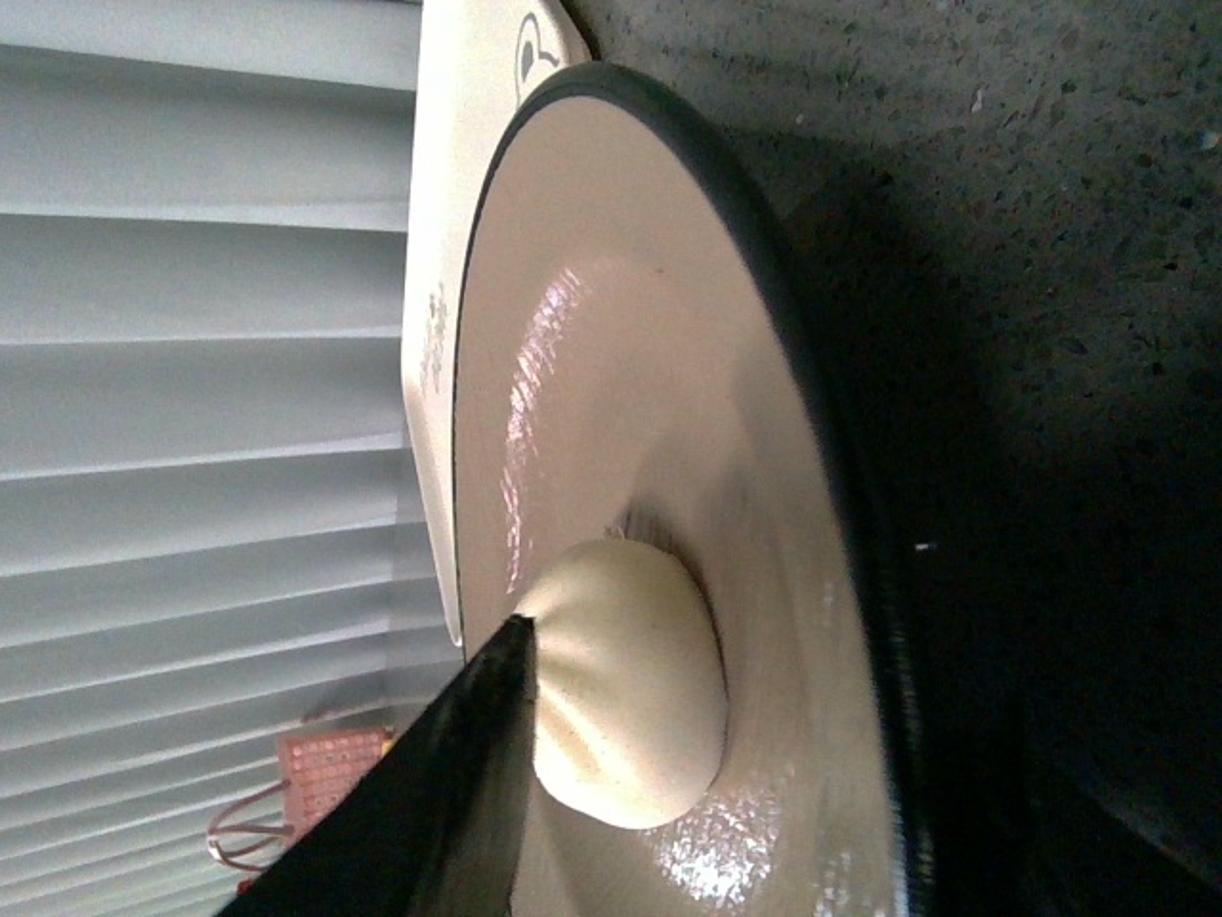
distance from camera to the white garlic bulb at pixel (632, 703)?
5.3 in
